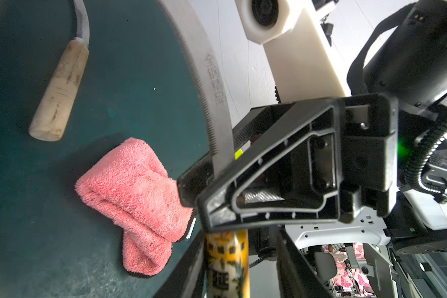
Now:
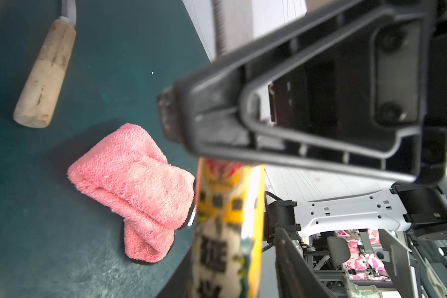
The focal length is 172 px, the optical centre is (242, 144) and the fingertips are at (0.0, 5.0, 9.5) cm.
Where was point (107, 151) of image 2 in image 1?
[114, 165]
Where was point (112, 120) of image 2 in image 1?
[116, 133]
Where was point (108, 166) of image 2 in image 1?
[116, 180]
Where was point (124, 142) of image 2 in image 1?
[129, 156]
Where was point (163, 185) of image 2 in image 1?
[165, 198]
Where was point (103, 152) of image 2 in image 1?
[111, 165]
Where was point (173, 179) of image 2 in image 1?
[173, 193]
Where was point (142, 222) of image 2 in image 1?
[143, 235]
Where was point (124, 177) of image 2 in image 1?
[130, 191]
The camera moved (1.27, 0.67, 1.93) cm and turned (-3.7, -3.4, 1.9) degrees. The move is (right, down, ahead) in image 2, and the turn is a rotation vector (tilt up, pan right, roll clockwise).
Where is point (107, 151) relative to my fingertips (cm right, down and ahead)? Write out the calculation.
In image 1: (114, 165)
Lens distortion: small
With the camera's turn undone = (114, 165) rotated by (3.7, 3.4, -1.9) degrees = (130, 157)
Parallax in x = 130 − 107 = 23 px
Pixels from centre = 130 − 242 = -112 px
Depth = (focal length × move right − pixels from centre × move ahead) / parallax = (172 × 1.27 − (-112) × 1.93) / 23 = (218.44 − (-216.16)) / 23 = 434.6 / 23 = 18.9 cm
Right of the camera ≈ -15.0 cm
Down from the camera ≈ 0.7 cm
From the fingertips = (right, down, depth) − fingertips = (-15.0, 0.7, 18.9) − (0.0, 5.0, 9.5) = (-15.0, -4.3, 9.4) cm
Between the fingers? no
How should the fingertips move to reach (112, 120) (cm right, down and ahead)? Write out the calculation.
In image 1: (116, 133)
Lens distortion: small
With the camera's turn undone = (116, 133) rotated by (3.7, 3.4, -1.9) degrees = (130, 126)
Parallax in x = 130 − 112 = 18 px
Pixels from centre = 130 − 242 = -112 px
Depth = (focal length × move right − pixels from centre × move ahead) / parallax = (172 × 1.27 − (-112) × 1.93) / 18 = (218.44 − (-216.16)) / 18 = 434.6 / 18 = 24.1 cm
Right of the camera ≈ -18.4 cm
Down from the camera ≈ -3.3 cm
From the fingertips = (right, down, depth) − fingertips = (-18.4, -3.3, 24.1) − (0.0, 5.0, 9.5) = (-18.4, -8.3, 14.6) cm
Between the fingers? no
